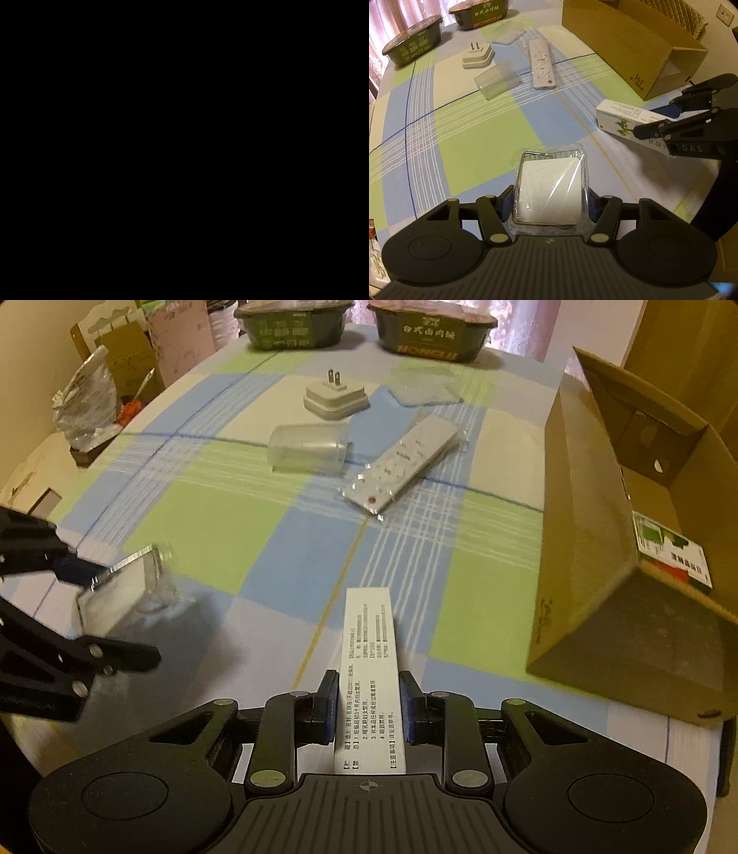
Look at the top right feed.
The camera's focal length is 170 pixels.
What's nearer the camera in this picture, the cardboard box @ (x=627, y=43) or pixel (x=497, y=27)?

the cardboard box @ (x=627, y=43)

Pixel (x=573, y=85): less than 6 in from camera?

no

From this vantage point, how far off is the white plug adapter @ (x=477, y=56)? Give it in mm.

292 mm

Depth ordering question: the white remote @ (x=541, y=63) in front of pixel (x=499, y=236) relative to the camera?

no

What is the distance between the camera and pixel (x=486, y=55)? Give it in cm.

30.3 cm

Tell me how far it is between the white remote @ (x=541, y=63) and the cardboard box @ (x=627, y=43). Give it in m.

0.168 m

